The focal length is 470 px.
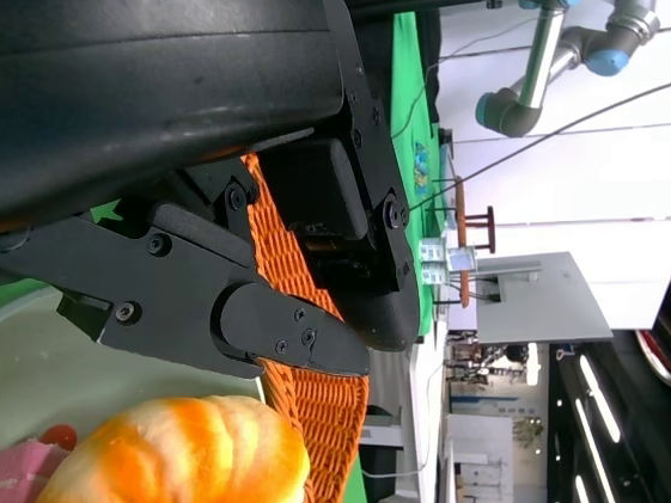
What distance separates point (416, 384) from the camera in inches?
44.26

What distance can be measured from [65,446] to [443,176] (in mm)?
1612

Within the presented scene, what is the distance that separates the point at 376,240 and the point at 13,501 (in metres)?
0.152

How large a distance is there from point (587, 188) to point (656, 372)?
161.97 inches

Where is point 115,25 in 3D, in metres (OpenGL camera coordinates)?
(-0.029, 0.030, -0.061)

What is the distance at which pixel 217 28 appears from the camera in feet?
0.234

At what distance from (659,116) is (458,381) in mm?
4305

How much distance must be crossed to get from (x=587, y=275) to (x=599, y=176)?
45.9 centimetres

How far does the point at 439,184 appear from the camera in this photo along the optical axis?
1382 mm

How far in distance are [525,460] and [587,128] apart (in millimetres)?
4822

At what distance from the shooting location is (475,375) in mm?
5432

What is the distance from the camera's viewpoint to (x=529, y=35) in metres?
1.648

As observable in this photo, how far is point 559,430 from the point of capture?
17.513 ft

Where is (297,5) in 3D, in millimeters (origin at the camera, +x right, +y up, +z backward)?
(-7, 45, -85)

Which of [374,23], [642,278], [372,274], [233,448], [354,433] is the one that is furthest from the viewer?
[642,278]

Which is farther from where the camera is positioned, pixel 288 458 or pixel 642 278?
pixel 642 278

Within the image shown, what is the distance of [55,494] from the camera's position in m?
0.157

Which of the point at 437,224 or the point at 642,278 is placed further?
the point at 642,278

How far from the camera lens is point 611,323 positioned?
2.203 meters

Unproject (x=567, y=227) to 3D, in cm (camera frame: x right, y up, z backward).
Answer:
(98.1, 10.1, -193.2)

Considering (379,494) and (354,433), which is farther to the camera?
(379,494)

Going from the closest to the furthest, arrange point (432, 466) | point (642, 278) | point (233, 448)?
point (233, 448) < point (432, 466) < point (642, 278)

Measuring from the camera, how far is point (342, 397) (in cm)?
46.7
